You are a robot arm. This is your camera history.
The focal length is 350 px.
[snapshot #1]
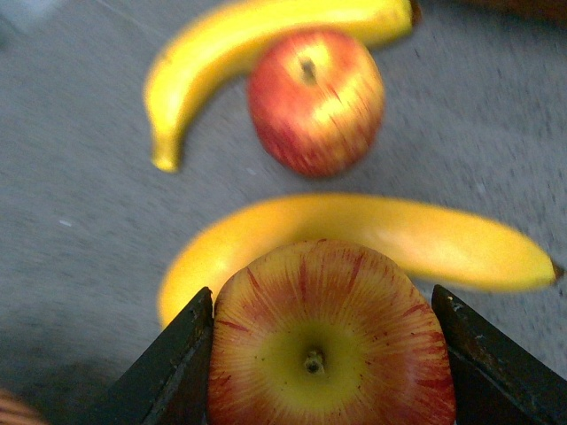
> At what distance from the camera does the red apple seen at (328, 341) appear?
Maybe 0.080 metres.
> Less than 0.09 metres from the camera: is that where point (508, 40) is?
Nope.
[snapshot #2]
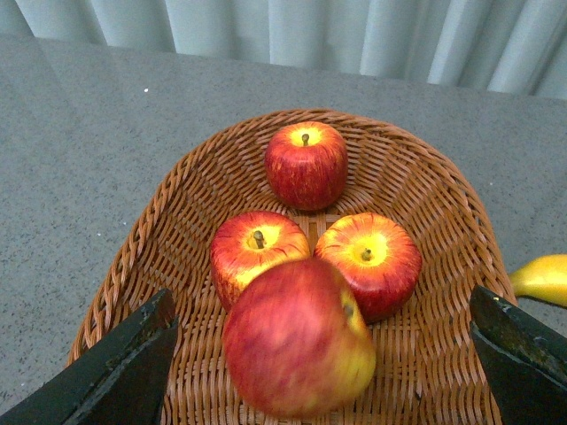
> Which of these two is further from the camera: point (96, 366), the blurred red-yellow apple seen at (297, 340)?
It's the blurred red-yellow apple seen at (297, 340).
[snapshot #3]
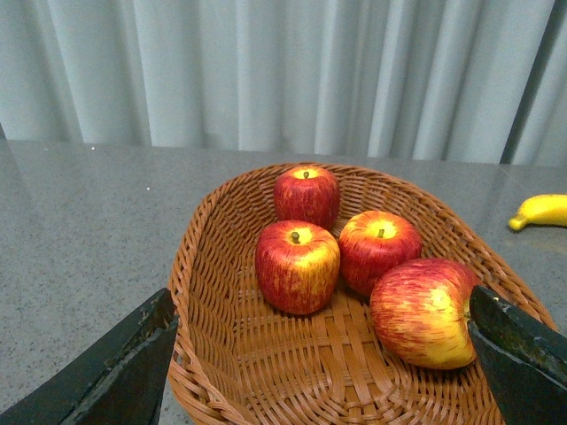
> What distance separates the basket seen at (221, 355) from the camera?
Around 0.231 metres.
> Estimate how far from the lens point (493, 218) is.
Roughly 0.460 metres from the viewpoint.
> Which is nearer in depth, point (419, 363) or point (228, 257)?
point (419, 363)
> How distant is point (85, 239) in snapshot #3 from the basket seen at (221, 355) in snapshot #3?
Best guess: 0.256 metres.
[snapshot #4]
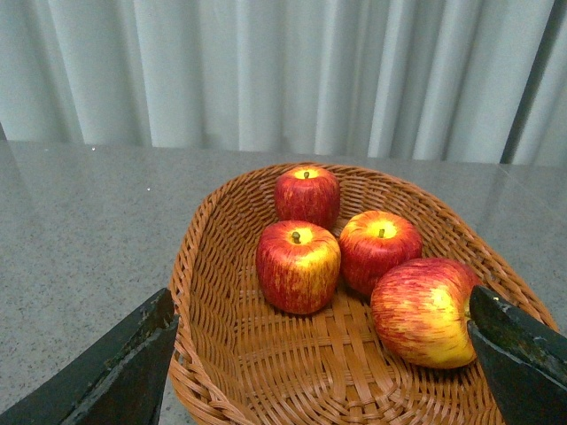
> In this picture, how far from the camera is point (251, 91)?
Roughly 0.611 metres.
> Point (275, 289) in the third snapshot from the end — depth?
0.152 metres or so.
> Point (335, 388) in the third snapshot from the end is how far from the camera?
The depth is 0.137 metres.
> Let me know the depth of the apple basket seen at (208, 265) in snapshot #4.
Maybe 0.287 metres.
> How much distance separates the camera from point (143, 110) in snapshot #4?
Looks like 0.673 metres.
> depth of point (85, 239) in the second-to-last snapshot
0.397 metres or so.
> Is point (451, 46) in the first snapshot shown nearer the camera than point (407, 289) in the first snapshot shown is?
Nope.
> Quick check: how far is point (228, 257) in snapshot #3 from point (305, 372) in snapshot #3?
Approximately 0.132 metres.
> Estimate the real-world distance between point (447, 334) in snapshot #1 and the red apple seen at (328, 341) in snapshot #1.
Somewhere around 0.029 metres.
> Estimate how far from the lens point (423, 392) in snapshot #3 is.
I'd say 0.226 metres.
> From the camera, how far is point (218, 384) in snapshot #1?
Approximately 0.077 metres.
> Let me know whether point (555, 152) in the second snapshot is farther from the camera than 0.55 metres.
Nope.
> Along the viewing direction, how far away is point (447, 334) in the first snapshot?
0.084 metres or so.
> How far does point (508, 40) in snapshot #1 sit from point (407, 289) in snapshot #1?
I'd say 0.221 metres.
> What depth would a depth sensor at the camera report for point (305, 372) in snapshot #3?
It's roughly 0.241 metres from the lens.
